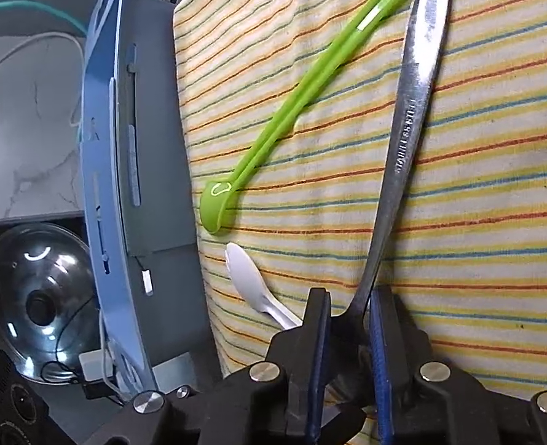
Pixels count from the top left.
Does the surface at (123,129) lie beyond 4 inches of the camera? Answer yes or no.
Yes
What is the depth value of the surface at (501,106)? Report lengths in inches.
3.0
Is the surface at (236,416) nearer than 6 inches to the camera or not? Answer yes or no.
Yes
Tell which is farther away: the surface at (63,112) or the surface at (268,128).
surface at (63,112)
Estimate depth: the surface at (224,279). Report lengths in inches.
8.1
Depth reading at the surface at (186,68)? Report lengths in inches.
8.7
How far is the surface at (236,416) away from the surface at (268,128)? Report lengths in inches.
4.5
